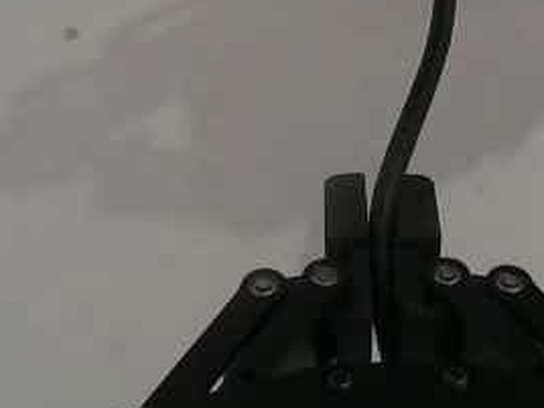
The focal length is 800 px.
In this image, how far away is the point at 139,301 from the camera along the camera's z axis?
0.861 feet

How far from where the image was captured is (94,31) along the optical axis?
0.31m

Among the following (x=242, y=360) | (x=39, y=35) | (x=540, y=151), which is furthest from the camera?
(x=39, y=35)

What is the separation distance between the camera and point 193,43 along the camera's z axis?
29.8cm

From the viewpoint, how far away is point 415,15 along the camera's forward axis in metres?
0.28

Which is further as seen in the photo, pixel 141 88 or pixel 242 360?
pixel 141 88

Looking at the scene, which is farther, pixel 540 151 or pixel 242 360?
pixel 540 151

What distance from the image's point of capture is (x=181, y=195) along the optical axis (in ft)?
0.90

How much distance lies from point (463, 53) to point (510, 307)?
0.15m

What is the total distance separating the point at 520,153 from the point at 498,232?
0.03 metres

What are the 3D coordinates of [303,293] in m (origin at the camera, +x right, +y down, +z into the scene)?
(0.006, 0.016, 0.149)

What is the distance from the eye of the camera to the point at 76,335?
26.5 cm

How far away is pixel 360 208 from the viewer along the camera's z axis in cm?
16.3

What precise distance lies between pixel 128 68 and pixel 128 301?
9.0 centimetres

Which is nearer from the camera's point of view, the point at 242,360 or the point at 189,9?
the point at 242,360

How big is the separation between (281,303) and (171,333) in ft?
0.38

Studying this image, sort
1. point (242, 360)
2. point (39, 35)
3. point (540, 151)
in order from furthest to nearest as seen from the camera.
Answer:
point (39, 35) > point (540, 151) > point (242, 360)

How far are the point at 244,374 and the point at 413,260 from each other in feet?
0.14

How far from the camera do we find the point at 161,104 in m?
0.29

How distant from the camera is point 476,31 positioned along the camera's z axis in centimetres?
27.2

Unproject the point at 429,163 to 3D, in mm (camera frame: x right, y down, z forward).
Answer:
(51, -13, 257)

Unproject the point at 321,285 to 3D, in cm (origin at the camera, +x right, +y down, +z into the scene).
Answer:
(0.9, 1.5, 14.9)

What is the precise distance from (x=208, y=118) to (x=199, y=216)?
0.04 m
